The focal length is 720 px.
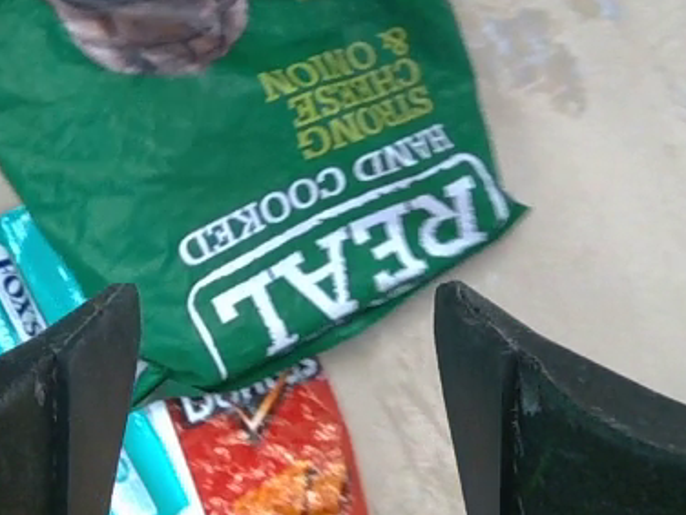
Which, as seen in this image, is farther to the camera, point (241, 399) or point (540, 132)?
point (540, 132)

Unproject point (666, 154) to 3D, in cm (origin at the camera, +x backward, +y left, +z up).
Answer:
(-38.4, -16.9, 5.4)

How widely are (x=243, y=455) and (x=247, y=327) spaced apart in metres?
0.062

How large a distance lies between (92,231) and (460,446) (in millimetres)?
162

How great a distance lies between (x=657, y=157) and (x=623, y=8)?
0.081 meters

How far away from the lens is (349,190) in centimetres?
27.9

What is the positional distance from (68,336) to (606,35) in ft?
1.139

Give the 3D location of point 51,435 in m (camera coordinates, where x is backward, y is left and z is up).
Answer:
(-0.095, 0.039, -0.024)

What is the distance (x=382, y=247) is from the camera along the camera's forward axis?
11.18 inches

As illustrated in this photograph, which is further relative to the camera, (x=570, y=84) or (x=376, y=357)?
(x=570, y=84)

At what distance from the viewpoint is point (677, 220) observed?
0.384 m

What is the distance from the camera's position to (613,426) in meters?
0.078

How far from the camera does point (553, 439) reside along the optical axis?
87 mm

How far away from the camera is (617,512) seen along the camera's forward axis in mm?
71

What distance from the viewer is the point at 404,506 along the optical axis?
328mm

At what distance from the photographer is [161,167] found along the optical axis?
249mm

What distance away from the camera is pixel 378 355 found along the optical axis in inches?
12.91

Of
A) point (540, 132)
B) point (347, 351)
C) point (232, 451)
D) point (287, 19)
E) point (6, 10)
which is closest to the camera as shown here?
point (6, 10)

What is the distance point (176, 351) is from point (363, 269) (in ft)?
0.255

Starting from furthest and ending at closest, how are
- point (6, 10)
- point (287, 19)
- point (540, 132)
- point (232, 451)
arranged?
1. point (540, 132)
2. point (232, 451)
3. point (287, 19)
4. point (6, 10)

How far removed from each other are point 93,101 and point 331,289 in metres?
0.111

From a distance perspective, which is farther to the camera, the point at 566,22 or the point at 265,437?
the point at 566,22

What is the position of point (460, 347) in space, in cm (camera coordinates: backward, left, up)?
(-13.1, -2.1, -1.6)
